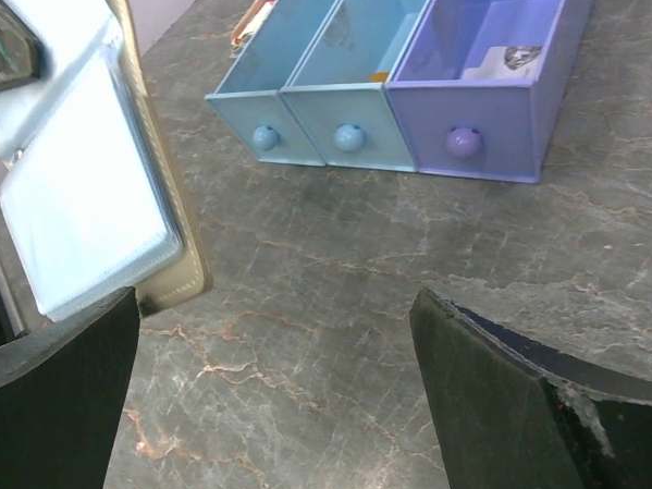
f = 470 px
What distance is pixel (x=89, y=73) from the camera at? Roughly is fine.
=> 5 inches
Say the depth of pixel (x=528, y=369). Roughly is fine.
=> 3 inches
Do you think pixel (x=470, y=70) or pixel (x=398, y=300) is closer to the camera?
=> Pixel (x=398, y=300)
Tell me how far into the scene pixel (x=324, y=135) sits, measured from the camera. Roughly is fine.
=> 13 inches
i need the depth for pixel (x=373, y=64)
Roughly is fine.
=> 15 inches
